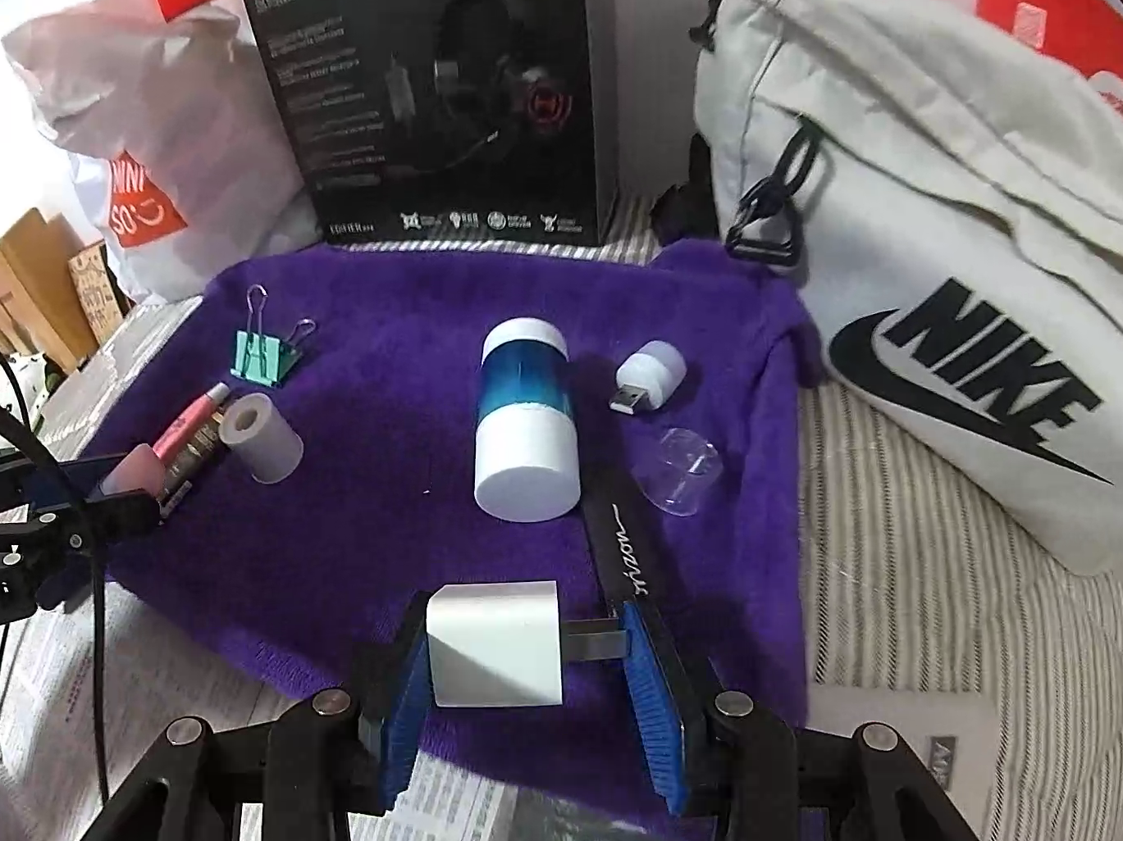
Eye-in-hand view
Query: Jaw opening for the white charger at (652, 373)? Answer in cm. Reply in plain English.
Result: 2.3cm
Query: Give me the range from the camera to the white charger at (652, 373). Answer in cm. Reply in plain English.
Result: Close to 19.3cm.
